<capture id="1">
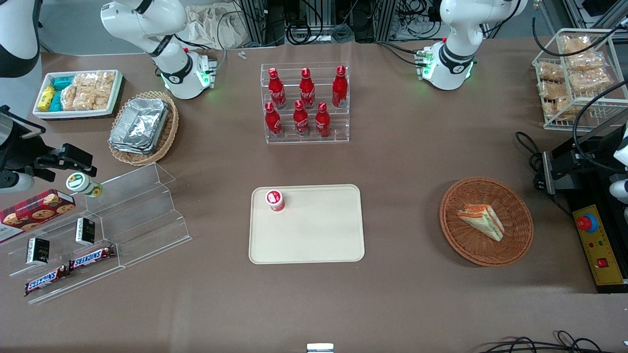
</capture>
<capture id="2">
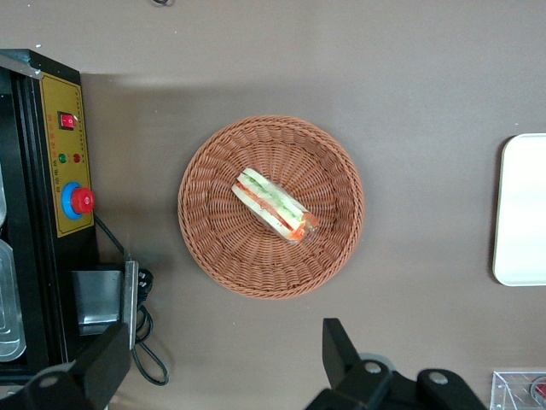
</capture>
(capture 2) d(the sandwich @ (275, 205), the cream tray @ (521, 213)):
0.441 metres
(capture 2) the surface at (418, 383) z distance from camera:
0.101 metres
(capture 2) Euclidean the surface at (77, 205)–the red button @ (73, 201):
0.008 metres
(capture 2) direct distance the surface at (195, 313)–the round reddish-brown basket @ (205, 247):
0.144 metres
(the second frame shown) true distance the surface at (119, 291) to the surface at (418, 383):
0.550 metres
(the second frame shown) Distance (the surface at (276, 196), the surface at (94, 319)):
0.384 metres
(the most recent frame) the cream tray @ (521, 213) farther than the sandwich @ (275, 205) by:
0.101 metres
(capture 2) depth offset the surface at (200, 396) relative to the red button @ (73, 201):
0.148 metres
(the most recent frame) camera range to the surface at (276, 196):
0.481 metres
